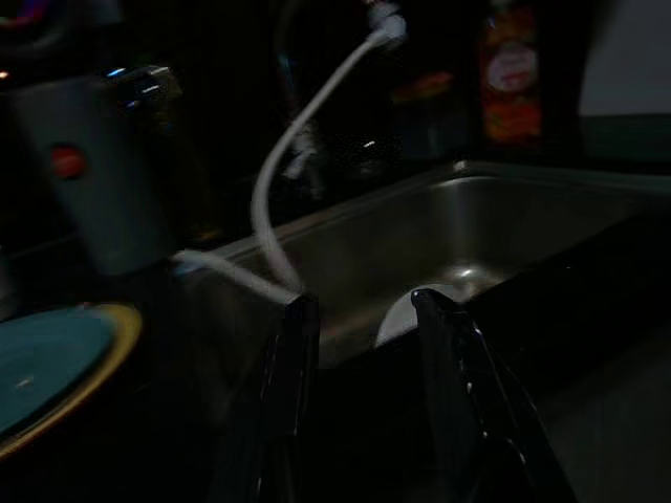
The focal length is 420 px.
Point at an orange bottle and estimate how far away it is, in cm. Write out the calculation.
Location: (509, 51)
Edges: (480, 73), (537, 70)
Apparent size = √((537 - 480)² + (73 - 70)²) = 57 px
True size ≈ 8.7 cm
Depth = focal length · true size / apparent size = 420 · 8.7 / 57 = 64.1 cm
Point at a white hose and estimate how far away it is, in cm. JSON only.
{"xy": [278, 266], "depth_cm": 46.9}
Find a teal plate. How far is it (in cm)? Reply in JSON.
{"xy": [49, 350], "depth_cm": 35.8}
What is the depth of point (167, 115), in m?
0.56
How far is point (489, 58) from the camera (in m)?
0.67
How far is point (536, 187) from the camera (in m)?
0.60
